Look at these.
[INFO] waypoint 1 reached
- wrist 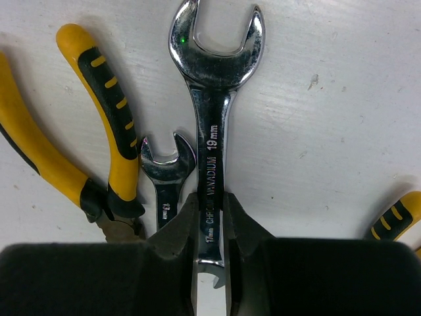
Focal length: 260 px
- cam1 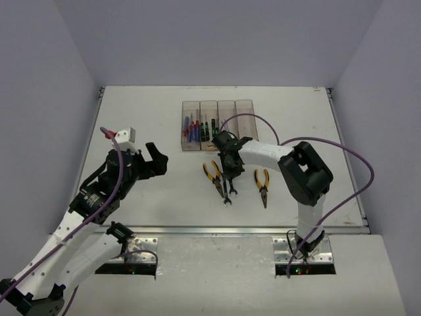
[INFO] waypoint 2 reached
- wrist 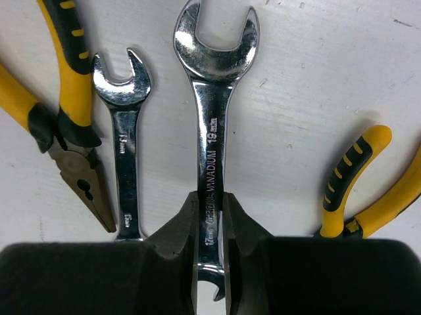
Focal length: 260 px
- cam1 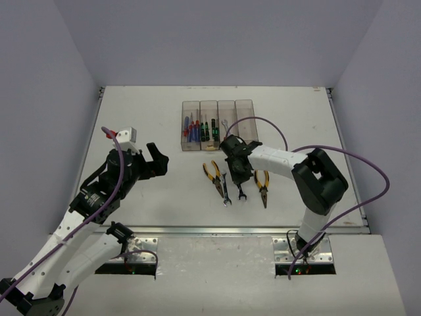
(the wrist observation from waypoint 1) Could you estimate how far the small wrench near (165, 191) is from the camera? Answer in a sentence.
Judging by eye, the small wrench near (165, 191) is 14.1cm from the camera.

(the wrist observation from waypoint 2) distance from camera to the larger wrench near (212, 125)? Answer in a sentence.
The range from the camera to the larger wrench near (212, 125) is 12.8cm.

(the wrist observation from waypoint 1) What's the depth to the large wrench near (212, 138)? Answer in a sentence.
The image puts the large wrench near (212, 138) at a depth of 12.4cm.

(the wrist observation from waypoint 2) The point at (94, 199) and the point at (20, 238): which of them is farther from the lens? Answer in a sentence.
For the point at (94, 199) versus the point at (20, 238), the deeper object is the point at (20, 238).

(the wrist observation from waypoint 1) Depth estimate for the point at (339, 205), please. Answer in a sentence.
The range from the camera to the point at (339, 205) is 15.1cm.

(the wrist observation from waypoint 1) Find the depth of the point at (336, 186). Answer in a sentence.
Seen from the camera, the point at (336, 186) lies at a depth of 14.4cm.

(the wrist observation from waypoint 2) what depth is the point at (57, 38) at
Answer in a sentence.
From where the picture was taken, the point at (57, 38) is about 10.6cm away.

